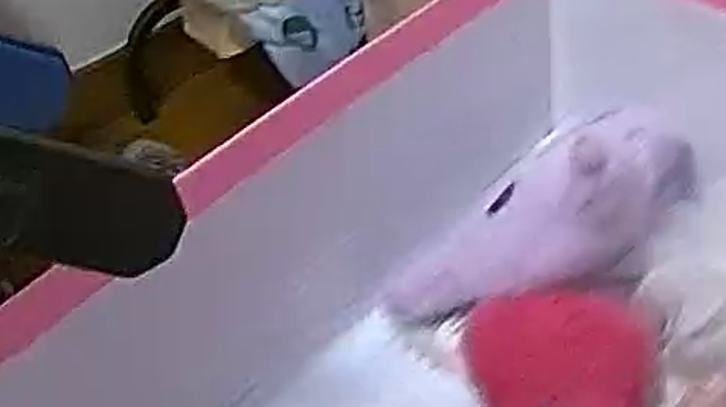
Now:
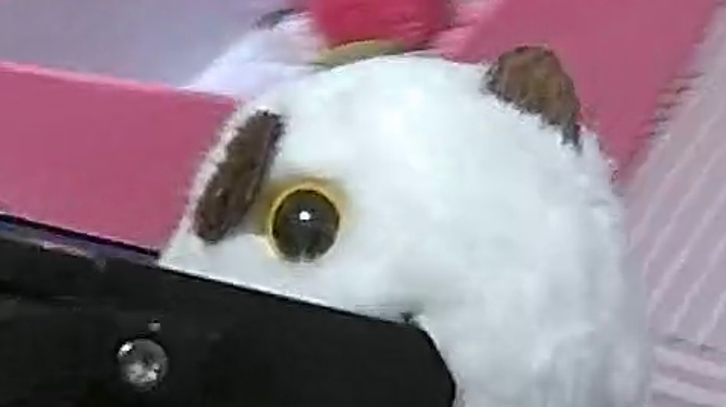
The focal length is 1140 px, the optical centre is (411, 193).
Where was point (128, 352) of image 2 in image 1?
on the gripper
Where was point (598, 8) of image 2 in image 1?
out of view
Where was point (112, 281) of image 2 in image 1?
on the gripper
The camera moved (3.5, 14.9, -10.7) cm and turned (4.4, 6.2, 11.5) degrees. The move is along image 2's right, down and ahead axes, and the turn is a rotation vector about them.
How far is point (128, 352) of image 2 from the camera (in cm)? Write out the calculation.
Same point in image 1: it moves with the camera, so can't triangulate
Depth ≈ 10.5 cm
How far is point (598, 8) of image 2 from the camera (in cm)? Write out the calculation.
Same point in image 1: out of view, so can't triangulate
Depth ≈ 35.0 cm
